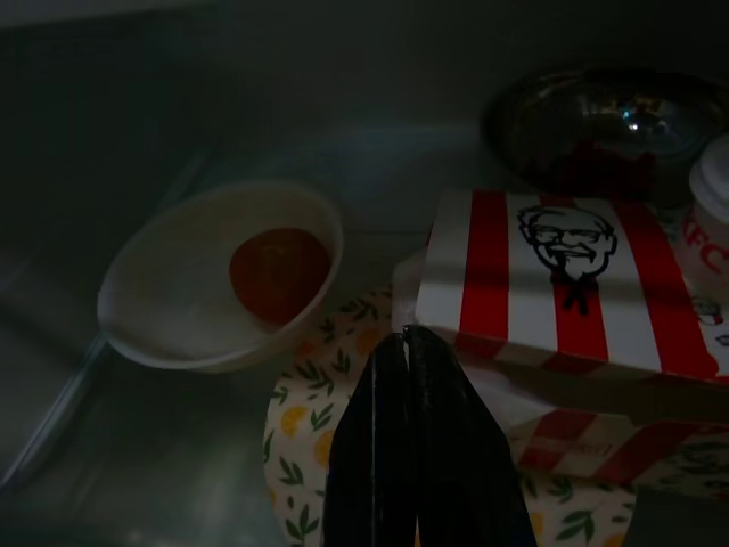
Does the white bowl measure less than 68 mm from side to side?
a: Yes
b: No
b

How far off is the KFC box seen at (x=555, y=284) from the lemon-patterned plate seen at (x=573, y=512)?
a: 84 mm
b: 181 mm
a

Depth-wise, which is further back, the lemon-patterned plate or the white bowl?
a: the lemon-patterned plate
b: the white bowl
b

